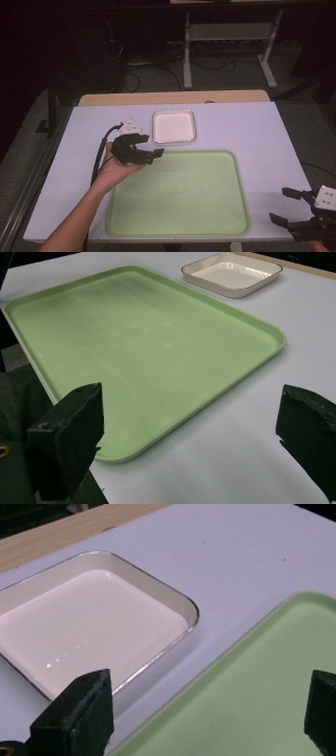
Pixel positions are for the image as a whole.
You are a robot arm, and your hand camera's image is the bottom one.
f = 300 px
The dish located at (83, 619) measures 14.9 centimetres across.
